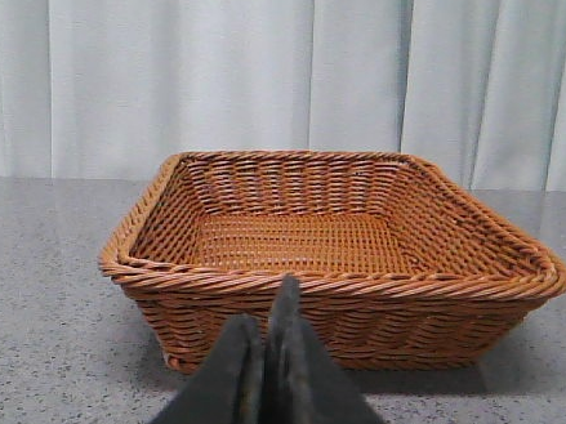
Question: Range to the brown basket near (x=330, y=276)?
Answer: Roughly 30.2 centimetres from the viewpoint.

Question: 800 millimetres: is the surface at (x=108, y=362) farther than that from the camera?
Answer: nope

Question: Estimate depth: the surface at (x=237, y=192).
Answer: The surface at (x=237, y=192) sits about 61.1 centimetres away.

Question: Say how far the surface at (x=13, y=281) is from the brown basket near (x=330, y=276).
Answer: Straight line: 26.9 centimetres.

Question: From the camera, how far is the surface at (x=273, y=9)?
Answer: The surface at (x=273, y=9) sits about 73.8 centimetres away.

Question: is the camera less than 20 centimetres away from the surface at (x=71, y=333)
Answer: nope

